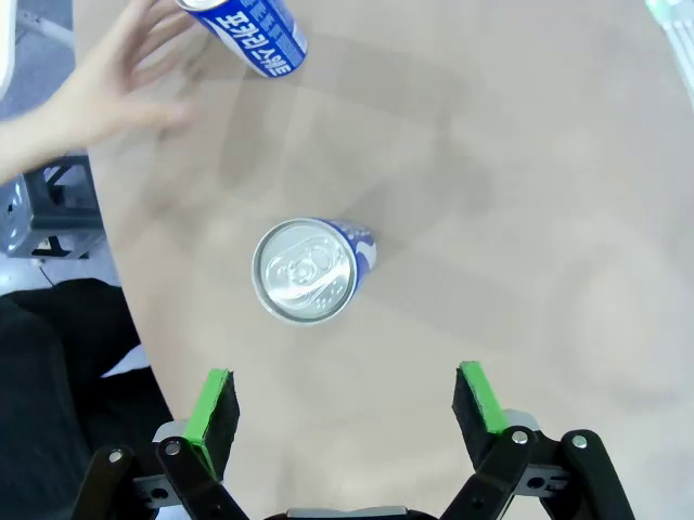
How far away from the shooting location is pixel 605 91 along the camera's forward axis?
263 millimetres

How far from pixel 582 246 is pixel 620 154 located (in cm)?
9.0

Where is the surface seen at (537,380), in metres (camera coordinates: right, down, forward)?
(0.166, 0.098, 0.302)

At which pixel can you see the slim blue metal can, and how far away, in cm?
[306,270], 18.7 cm

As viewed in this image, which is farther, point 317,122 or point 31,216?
point 31,216

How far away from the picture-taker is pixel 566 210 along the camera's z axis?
283mm

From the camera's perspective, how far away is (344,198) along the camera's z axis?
309 millimetres

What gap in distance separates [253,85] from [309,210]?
123 mm

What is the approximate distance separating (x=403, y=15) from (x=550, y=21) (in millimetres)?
132

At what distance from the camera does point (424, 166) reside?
0.30 metres

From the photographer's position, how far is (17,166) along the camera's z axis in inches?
8.81

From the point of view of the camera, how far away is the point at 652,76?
0.25 m

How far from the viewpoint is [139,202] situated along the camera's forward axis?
33.7 cm

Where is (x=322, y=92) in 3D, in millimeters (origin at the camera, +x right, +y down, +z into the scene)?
(-18, -143, 301)

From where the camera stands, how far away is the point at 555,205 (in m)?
0.28

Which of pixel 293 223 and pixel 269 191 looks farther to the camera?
pixel 269 191

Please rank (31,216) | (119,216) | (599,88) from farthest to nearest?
1. (31,216)
2. (119,216)
3. (599,88)
